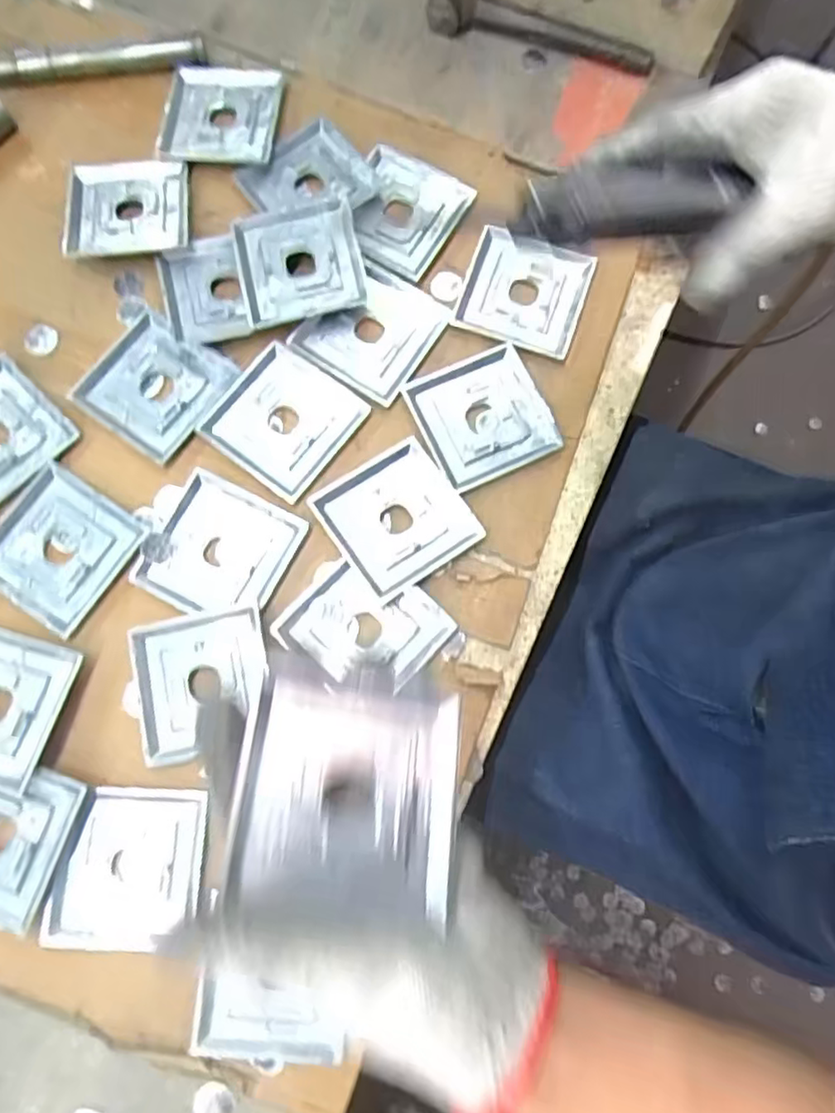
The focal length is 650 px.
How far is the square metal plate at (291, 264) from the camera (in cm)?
48.6
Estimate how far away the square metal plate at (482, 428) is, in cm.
47.0
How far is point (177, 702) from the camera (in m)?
0.418
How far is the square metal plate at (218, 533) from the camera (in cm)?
44.5
